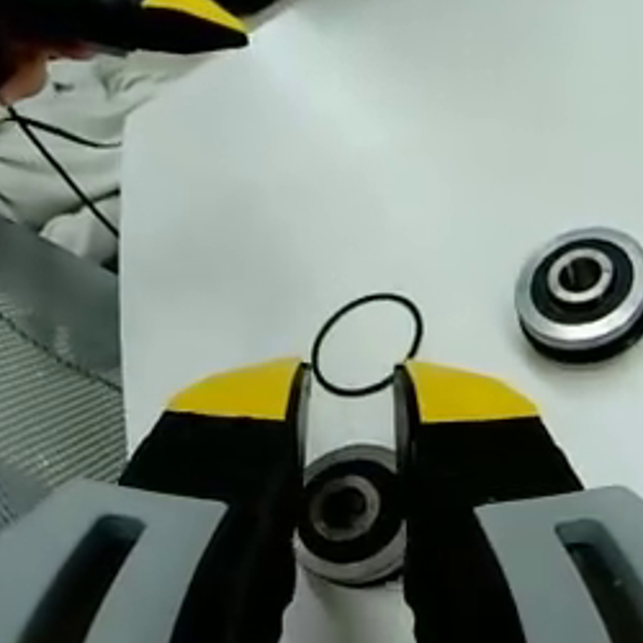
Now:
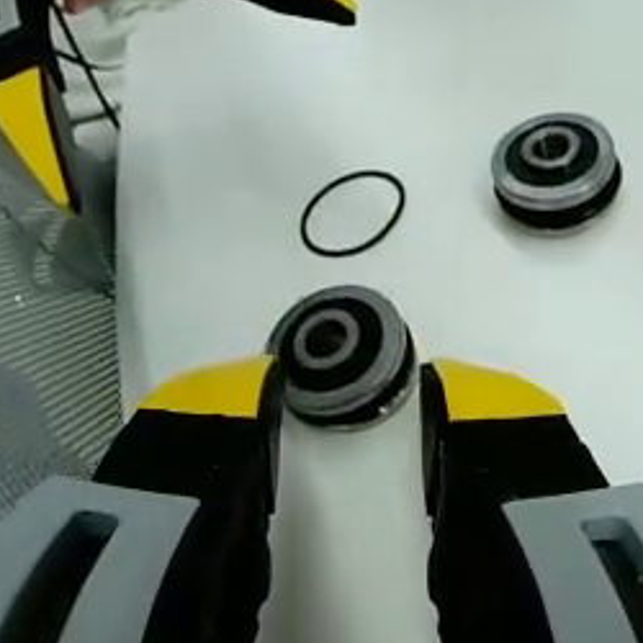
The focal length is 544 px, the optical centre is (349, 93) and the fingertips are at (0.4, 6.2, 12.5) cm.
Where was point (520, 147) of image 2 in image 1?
[547, 273]
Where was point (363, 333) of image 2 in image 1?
[383, 502]
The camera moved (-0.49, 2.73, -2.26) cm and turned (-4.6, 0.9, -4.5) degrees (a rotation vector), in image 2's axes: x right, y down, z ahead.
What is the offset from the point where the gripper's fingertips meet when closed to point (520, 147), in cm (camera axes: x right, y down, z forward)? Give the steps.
In image 1: (547, 273)
Lens distortion: too large to triangulate
Depth ≈ 17.4 cm
Right of the camera ≈ 5.7 cm
Down from the camera ≈ 1.8 cm
From the fingertips = (right, down, depth) - fingertips = (5.7, 1.8, 17.4) - (0.4, 6.2, 12.5) = (5.3, -4.4, 4.9) cm
Between the fingers? no
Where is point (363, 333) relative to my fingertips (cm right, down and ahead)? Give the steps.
In image 1: (383, 502)
Lens distortion: too large to triangulate
Depth ≈ 13.7 cm
Right of the camera ≈ 0.4 cm
Down from the camera ≈ 6.5 cm
From the fingertips = (right, down, depth) - fingertips = (0.4, 6.5, 13.7) - (0.4, 6.2, 12.5) = (0.0, 0.3, 1.2) cm
Between the fingers? maybe
